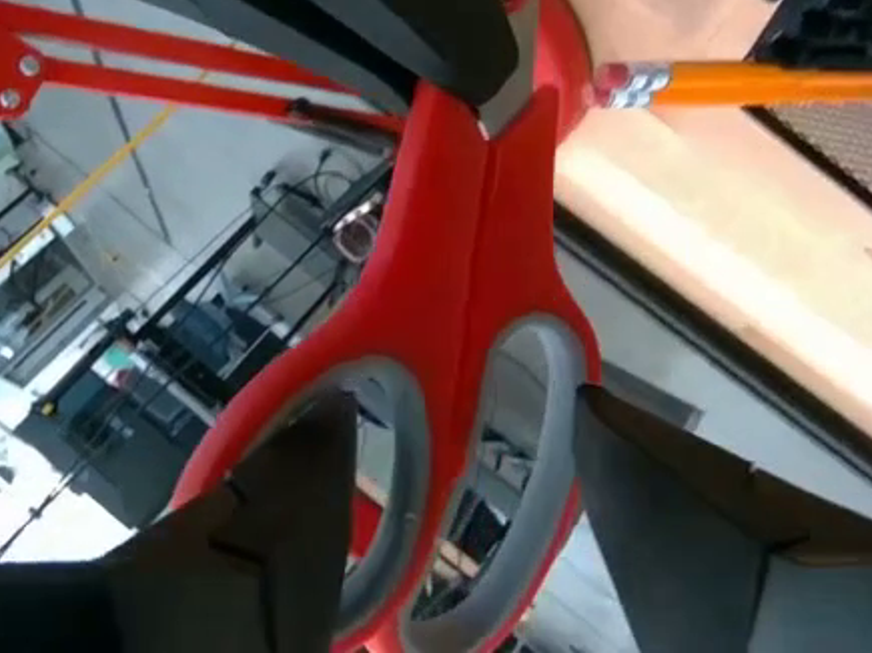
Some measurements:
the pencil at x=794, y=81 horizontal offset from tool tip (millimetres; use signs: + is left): -101
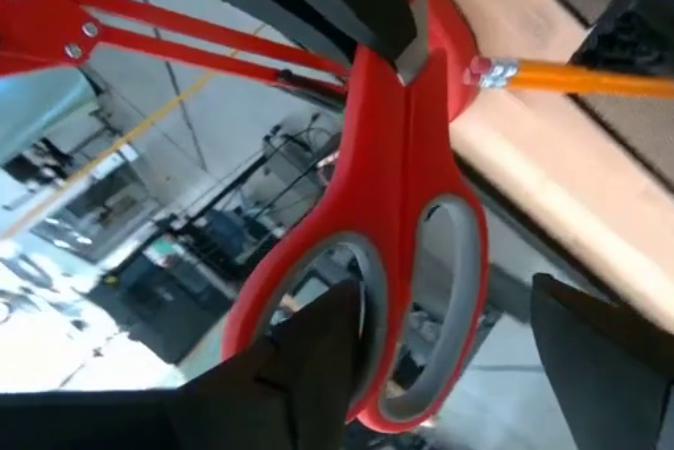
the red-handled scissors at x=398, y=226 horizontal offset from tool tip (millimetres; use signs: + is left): 11
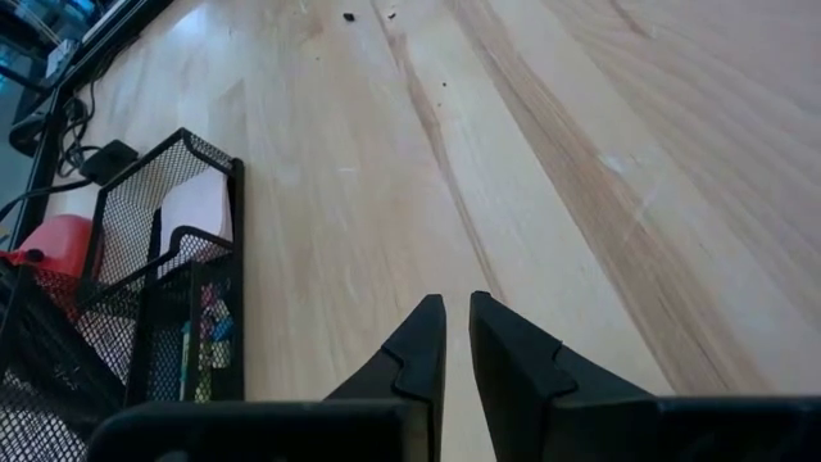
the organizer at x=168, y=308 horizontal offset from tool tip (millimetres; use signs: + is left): 185
